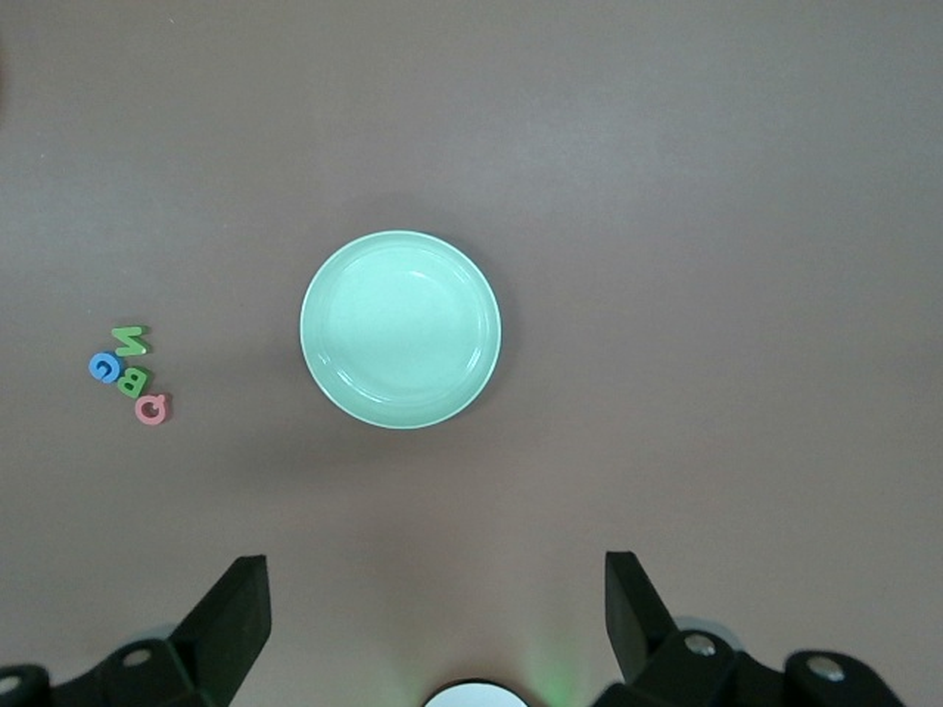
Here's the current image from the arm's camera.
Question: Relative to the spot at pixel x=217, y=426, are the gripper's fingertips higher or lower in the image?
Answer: Lower

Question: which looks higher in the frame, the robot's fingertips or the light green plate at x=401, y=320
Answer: The light green plate at x=401, y=320

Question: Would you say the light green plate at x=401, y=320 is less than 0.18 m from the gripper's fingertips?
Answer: Nope

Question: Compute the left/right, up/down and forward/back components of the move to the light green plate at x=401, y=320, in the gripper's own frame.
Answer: Left 0.060 m; up 0.047 m; forward 0.429 m

